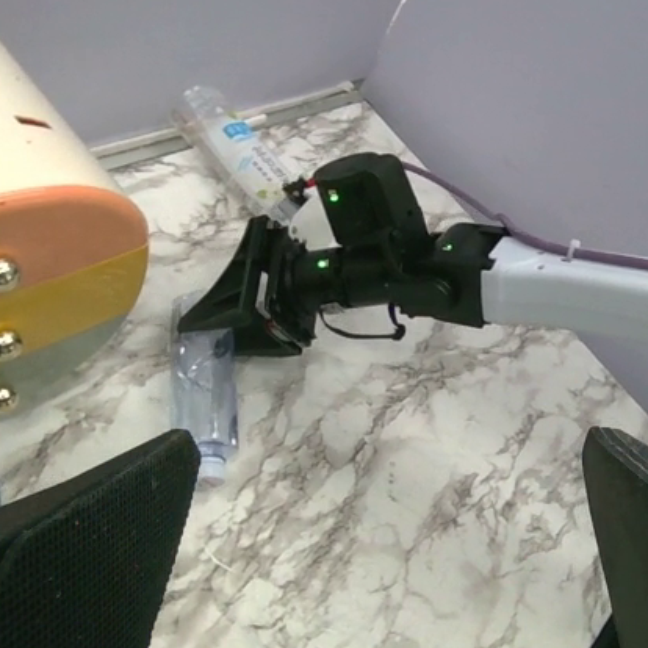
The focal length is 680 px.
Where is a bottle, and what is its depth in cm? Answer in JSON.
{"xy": [205, 407], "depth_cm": 60.5}
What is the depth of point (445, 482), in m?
0.713
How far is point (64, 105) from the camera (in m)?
0.652
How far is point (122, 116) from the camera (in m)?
0.720
